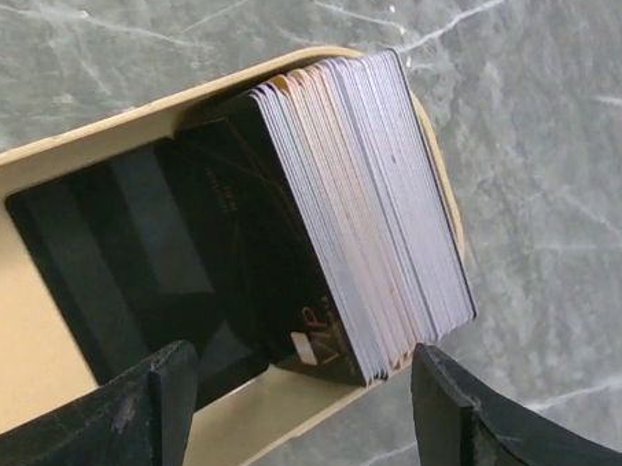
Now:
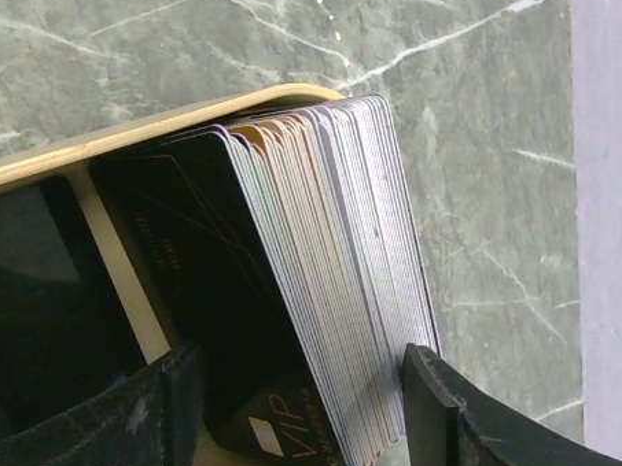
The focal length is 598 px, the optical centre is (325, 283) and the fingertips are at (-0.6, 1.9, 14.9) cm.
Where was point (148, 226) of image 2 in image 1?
[215, 178]
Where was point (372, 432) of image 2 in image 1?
[395, 332]
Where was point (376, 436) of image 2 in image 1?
[400, 335]
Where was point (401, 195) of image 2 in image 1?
[414, 126]
